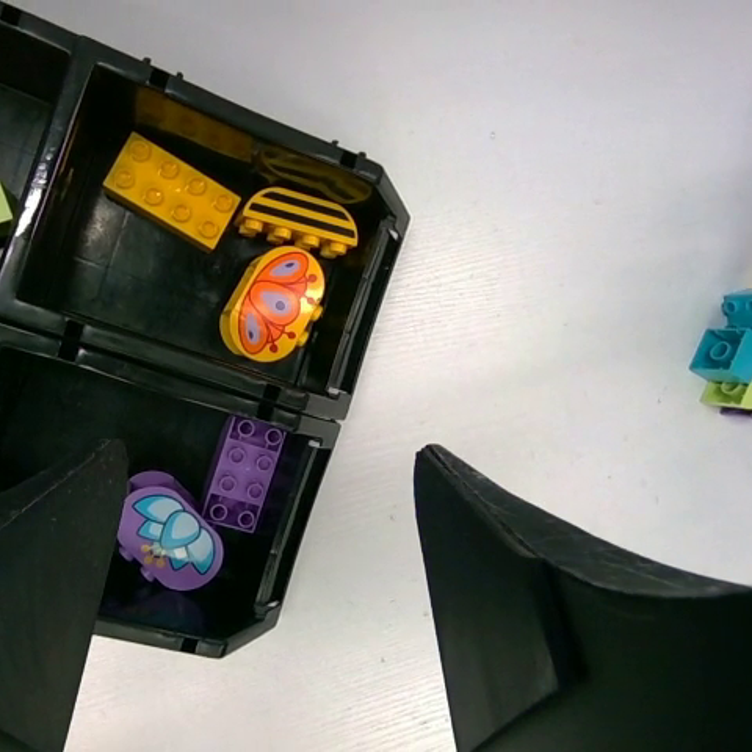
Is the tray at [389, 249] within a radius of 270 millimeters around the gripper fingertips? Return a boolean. True
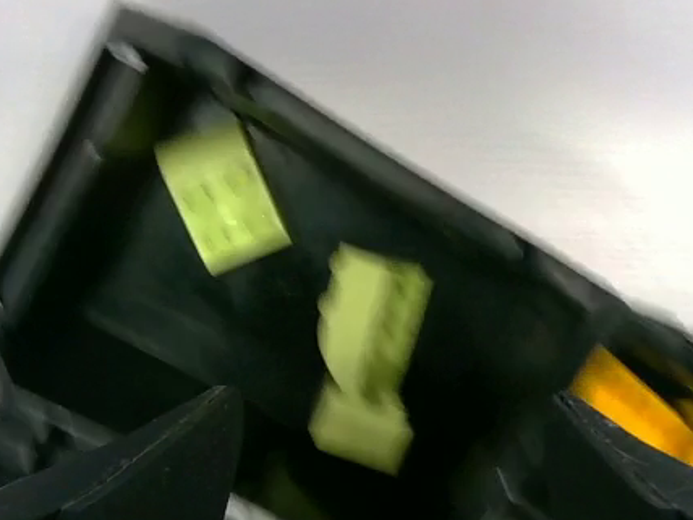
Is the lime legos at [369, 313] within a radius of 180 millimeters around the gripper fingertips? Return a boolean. True
